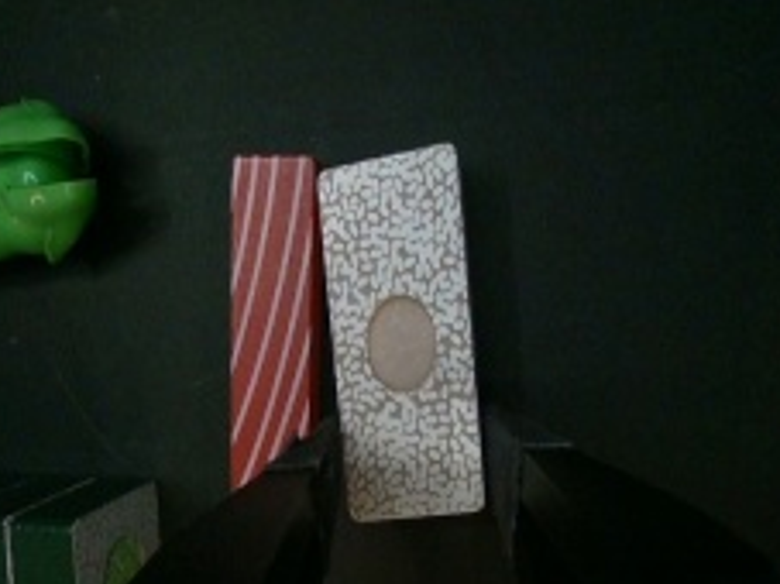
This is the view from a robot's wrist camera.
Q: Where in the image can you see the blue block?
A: I can't spot any blue block.
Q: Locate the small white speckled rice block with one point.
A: (x=400, y=334)
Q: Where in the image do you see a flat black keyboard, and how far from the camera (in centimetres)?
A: I can't see the flat black keyboard here.
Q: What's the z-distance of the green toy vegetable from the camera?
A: 14.6 centimetres
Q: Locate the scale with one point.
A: The camera can't see the scale from here.
